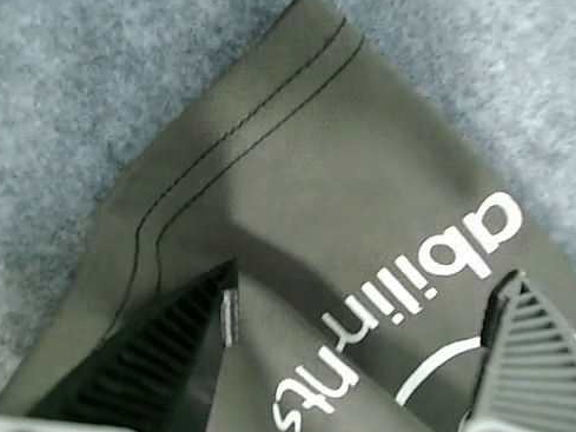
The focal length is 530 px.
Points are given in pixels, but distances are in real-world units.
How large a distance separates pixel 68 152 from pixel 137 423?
81mm

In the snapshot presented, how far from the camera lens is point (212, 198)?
132 millimetres

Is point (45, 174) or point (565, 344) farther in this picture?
point (45, 174)

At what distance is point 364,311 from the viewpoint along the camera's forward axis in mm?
146

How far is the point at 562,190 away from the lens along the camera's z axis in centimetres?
15.6

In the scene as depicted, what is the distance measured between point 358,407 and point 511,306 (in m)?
0.056

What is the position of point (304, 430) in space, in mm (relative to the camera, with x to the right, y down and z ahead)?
(4, 58, 148)

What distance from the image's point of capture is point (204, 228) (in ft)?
0.439

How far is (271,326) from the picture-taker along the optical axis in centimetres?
13.8

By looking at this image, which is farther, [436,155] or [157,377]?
[436,155]

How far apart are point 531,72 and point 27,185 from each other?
0.448 feet

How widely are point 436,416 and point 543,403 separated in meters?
0.076

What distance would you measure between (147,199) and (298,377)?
0.198ft

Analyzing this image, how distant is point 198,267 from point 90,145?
1.69 inches

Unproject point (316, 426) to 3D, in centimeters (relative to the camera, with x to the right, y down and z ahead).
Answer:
(0.7, 5.7, 14.8)

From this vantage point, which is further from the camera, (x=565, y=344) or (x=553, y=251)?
(x=553, y=251)

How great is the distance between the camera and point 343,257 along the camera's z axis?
0.140 metres

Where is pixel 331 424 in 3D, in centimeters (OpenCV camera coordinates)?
(1.2, 5.6, 14.8)

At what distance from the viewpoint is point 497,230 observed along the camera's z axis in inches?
5.67

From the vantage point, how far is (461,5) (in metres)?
0.136

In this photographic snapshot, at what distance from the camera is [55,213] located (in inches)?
5.63
